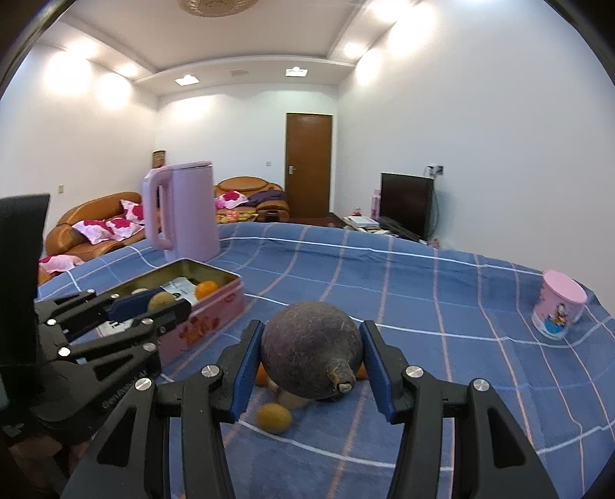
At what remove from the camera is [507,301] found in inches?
12.11

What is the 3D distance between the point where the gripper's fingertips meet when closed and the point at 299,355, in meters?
0.040

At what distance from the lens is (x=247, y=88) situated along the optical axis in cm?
338.4

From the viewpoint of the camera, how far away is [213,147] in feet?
12.051

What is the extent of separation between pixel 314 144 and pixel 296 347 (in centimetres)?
451.1

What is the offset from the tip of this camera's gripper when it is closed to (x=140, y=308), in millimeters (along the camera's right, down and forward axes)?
(-134, -2, 19)

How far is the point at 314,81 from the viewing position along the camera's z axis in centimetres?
344.4

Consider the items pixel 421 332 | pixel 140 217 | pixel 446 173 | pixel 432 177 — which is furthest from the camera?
pixel 140 217

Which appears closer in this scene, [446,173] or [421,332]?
[421,332]

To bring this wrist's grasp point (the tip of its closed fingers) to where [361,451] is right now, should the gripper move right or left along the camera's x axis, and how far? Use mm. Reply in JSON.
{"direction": "right", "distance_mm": 37}

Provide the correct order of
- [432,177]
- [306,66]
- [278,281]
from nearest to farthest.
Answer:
[278,281] → [432,177] → [306,66]

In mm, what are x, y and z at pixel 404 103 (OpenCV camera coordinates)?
(879, -1496, 1700)

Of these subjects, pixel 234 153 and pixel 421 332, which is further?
pixel 234 153

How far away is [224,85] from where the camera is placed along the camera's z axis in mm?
3274

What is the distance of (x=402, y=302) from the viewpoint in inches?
13.33

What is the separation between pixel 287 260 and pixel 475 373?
0.370 metres

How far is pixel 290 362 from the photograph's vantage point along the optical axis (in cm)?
9.0

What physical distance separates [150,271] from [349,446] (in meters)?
0.348

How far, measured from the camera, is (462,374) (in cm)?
19.4

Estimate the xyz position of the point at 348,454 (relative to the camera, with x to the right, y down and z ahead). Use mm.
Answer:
(29, 142, 131)

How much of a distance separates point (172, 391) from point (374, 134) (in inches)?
116.47

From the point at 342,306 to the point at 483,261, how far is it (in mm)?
290

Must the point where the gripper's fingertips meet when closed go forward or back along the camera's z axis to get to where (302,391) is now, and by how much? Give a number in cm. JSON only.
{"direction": "back", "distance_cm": 3.8}

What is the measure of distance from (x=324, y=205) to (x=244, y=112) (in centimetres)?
238.8

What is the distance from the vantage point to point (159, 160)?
349.5 cm

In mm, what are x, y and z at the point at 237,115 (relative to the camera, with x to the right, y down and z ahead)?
(-1318, -2711, 3550)
